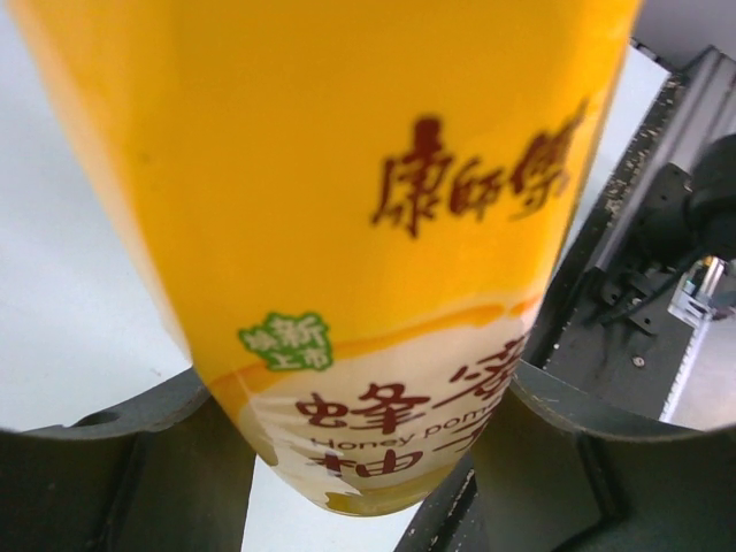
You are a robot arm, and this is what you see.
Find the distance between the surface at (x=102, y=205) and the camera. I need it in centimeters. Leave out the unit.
39.1
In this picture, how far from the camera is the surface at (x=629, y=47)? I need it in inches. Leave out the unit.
22.0
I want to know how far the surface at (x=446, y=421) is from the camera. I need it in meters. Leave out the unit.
0.081
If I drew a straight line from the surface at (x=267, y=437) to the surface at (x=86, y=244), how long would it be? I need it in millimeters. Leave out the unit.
373
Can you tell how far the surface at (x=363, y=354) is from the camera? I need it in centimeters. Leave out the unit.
6.1
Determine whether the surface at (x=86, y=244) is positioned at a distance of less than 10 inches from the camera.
No
